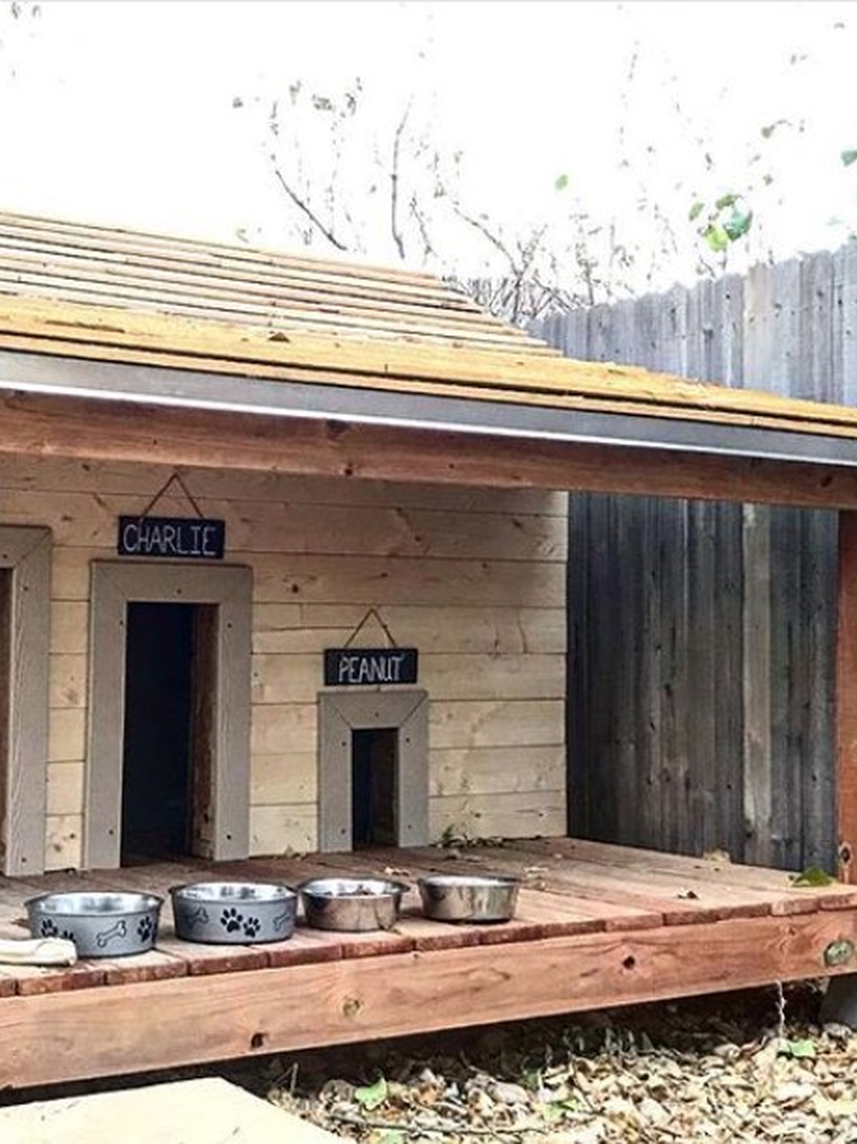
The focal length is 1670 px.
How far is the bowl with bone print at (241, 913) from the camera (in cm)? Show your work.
Edge pixels: (171, 913), (297, 913)
True size: about 33.8 cm
Size in pixels = 297 - 171 = 126 px
Distance from the camera = focal length * true size / size in pixels = 1670 * 33.8 / 126 = 448.0 cm
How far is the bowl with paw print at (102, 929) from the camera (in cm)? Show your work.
Edge pixels: (26, 923), (160, 923)
True size: about 34.0 cm
Size in pixels = 160 - 26 = 134 px
Distance from the camera = focal length * true size / size in pixels = 1670 * 34.0 / 134 = 423.7 cm
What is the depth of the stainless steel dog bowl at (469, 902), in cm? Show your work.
Edge pixels: (420, 897), (518, 900)
True size: about 28.6 cm
Size in pixels = sqrt((518 - 420)^2 + (900 - 897)^2) = 98 px
Distance from the camera = focal length * true size / size in pixels = 1670 * 28.6 / 98 = 487.4 cm
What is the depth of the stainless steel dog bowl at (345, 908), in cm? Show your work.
Edge pixels: (300, 898), (403, 901)
True size: about 29.0 cm
Size in pixels = sqrt((403 - 300)^2 + (901 - 898)^2) = 103 px
Distance from the camera = focal length * true size / size in pixels = 1670 * 29.0 / 103 = 470.2 cm
